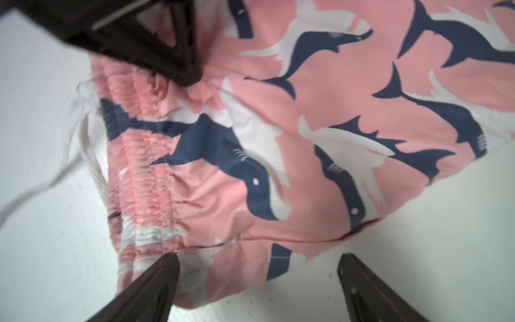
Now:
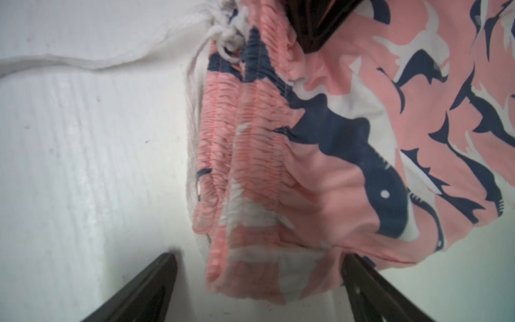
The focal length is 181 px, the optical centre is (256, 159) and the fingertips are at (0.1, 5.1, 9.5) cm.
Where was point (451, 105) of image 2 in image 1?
[398, 52]
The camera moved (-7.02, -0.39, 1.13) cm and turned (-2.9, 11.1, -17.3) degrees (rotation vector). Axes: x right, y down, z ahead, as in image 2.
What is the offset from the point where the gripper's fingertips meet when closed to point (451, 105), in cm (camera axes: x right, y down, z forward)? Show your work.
Same point in image 1: (398, 52)
Lens distortion: small
Without the rotation = (398, 52) rotated by (2.9, -11.1, 17.3) degrees = (374, 92)
Parallax in x = 374 - 451 = -77 px
Pixels from centre = 374 - 256 = 118 px
Depth = (focal length * move right - pixels from centre * move ahead) / parallax = (181 * (-7.02) - 118 * 1.13) / (-77) = (-1270.62 - 133.34) / (-77) = -1403.96 / (-77) = 18.2 cm
Right of the camera ~ 19.6 cm
Down from the camera ~ -5.2 cm
From the fingertips = (right, down, depth) - fingertips = (19.6, -5.2, 18.2) - (0.1, 5.1, 9.5) = (19.5, -10.3, 8.7) cm
Between the fingers? no
